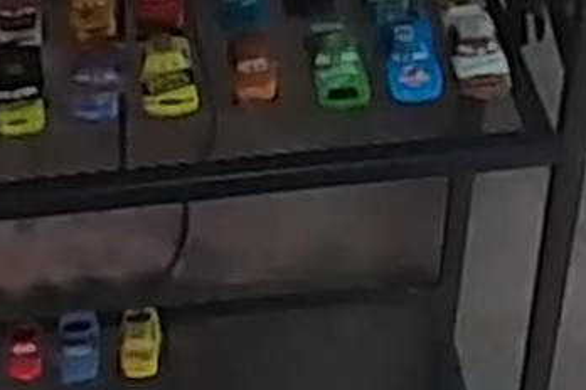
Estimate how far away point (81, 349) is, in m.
1.131
